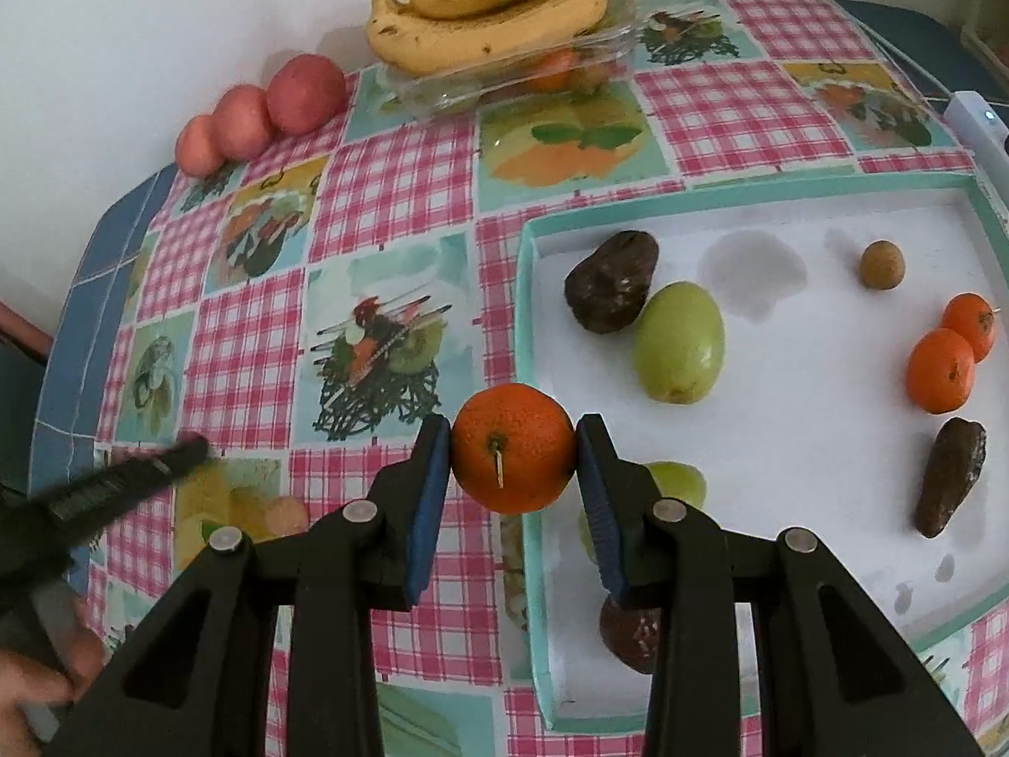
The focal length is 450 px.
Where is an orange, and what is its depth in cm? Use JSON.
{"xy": [512, 441], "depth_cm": 11.1}
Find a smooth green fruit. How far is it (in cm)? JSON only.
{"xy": [678, 352], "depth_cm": 16.2}
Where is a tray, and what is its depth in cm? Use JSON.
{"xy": [832, 451], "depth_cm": 15.5}
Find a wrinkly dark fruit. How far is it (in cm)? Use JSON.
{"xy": [605, 289], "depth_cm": 18.5}
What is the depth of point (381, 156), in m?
0.32
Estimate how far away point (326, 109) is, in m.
0.36
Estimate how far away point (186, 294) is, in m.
0.32
